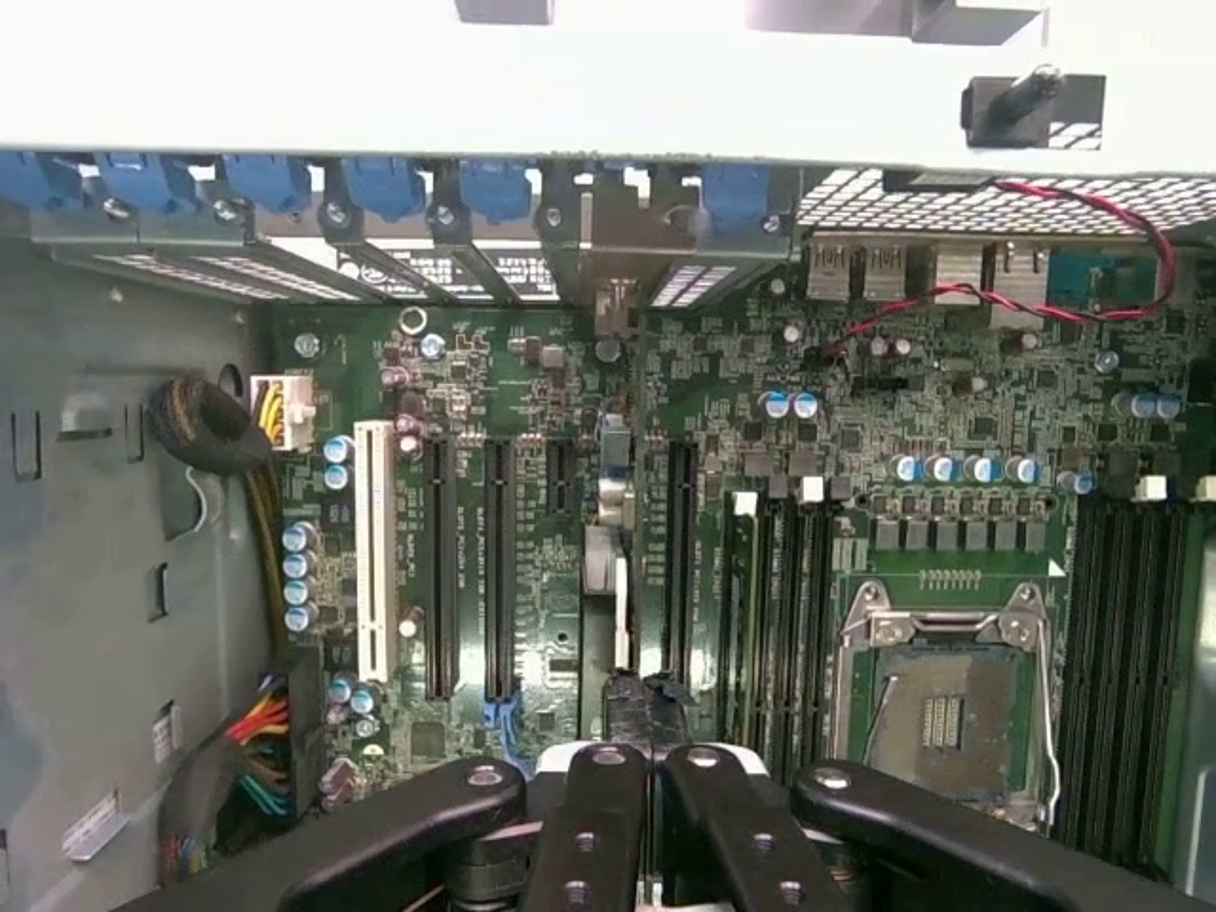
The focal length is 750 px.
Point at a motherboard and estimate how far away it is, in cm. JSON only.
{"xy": [804, 521], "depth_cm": 25.4}
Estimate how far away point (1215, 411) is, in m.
0.256
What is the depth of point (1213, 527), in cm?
26.1
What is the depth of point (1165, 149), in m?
0.101
